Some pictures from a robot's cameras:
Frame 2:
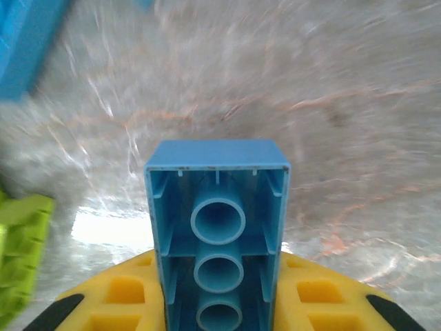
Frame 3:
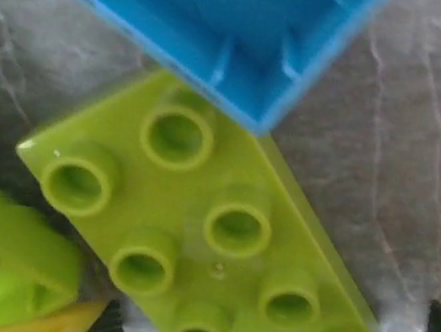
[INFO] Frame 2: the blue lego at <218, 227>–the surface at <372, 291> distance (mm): 40
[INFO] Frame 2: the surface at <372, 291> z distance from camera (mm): 64
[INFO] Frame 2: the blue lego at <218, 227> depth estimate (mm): 66
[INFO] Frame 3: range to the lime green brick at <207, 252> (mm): 81
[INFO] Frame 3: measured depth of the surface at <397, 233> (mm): 88
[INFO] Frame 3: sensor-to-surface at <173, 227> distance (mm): 79
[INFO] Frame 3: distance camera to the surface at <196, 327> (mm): 83
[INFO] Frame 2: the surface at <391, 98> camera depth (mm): 120
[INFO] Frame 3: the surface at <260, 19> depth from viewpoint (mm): 69
